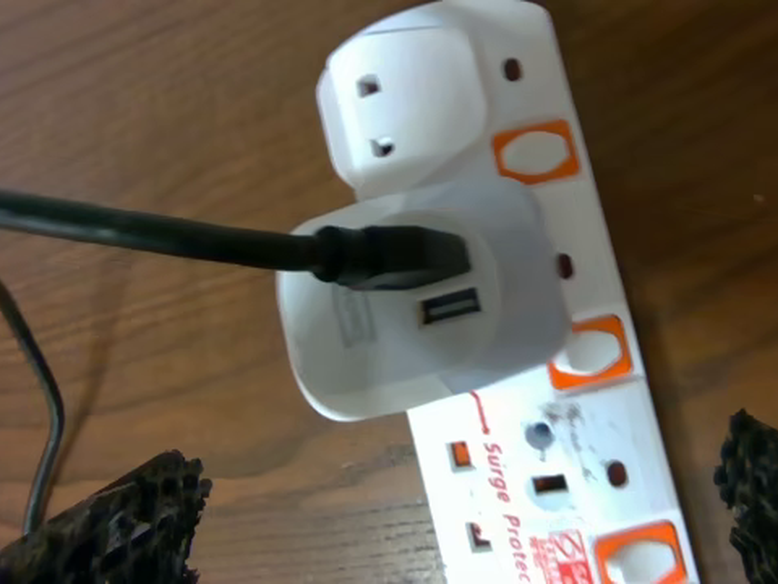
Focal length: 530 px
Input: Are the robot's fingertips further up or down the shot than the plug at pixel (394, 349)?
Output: down
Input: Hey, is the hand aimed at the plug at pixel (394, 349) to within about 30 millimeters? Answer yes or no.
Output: yes
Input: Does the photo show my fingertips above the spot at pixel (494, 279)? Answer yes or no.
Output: no
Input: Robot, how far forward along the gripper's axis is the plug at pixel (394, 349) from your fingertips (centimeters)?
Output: about 2.6 centimeters
